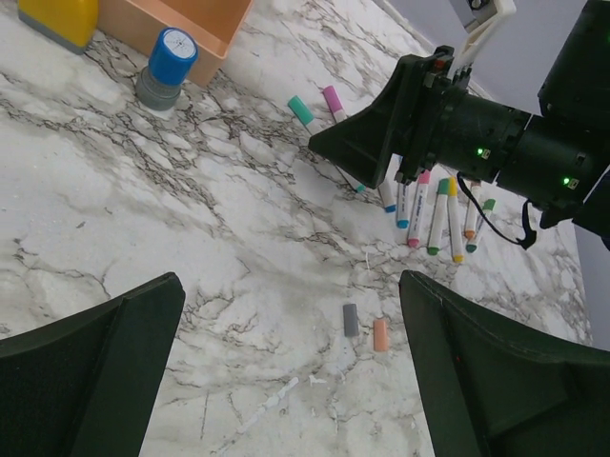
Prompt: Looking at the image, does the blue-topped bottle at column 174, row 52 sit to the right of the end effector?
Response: No.

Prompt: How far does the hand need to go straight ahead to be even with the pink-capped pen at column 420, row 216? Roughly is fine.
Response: The pink-capped pen at column 420, row 216 is 23 cm ahead.

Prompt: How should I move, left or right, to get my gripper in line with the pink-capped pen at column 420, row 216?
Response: Right, no doubt.

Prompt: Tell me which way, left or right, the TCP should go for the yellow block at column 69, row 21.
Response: I'd say left.

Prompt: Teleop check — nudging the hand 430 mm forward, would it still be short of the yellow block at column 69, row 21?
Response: No.

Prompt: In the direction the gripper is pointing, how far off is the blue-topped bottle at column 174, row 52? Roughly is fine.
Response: About 18 cm.

